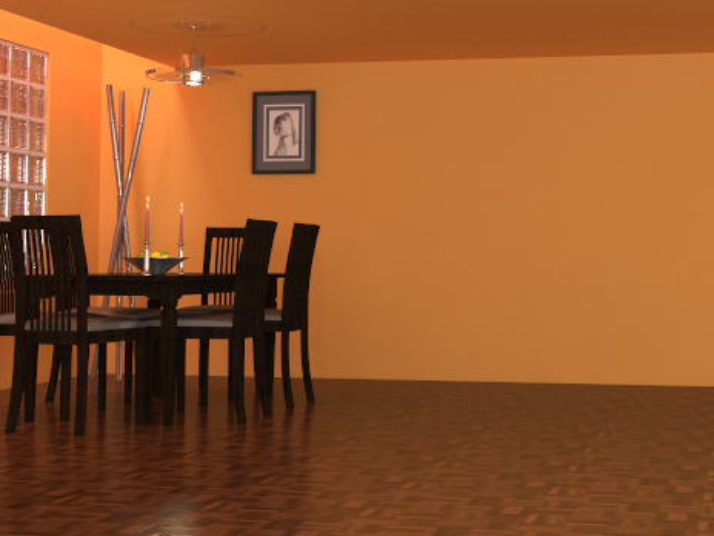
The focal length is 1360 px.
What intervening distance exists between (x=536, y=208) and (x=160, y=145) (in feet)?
7.07

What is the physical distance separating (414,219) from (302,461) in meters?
3.08

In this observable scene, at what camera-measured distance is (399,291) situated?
735 centimetres

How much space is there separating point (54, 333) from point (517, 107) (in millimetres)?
3019

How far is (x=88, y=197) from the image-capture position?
303 inches

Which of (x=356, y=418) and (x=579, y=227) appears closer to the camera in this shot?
(x=356, y=418)

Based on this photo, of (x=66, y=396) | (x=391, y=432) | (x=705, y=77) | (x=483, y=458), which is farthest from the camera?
(x=705, y=77)

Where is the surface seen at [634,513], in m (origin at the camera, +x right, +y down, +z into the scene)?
(0.71, 0.62, 3.46)

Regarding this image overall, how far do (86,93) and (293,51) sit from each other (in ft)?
4.31

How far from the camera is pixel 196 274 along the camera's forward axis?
5.68 meters

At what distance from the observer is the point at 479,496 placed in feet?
12.2

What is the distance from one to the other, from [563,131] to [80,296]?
301cm

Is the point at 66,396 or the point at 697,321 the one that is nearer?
the point at 66,396

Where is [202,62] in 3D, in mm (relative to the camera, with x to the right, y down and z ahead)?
(-703, -939, 6262)

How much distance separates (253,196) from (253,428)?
2.53 meters

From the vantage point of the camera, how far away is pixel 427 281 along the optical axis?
24.0 ft

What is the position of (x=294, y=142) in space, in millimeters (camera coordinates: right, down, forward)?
(-339, -688, 7492)

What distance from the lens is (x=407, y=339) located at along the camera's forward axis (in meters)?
7.34

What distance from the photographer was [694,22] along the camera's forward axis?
6.00 metres

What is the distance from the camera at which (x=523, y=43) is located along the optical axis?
6690 mm

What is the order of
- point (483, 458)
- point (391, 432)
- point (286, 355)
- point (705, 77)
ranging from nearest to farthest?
point (483, 458) < point (391, 432) < point (286, 355) < point (705, 77)

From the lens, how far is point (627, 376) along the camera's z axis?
7016 millimetres
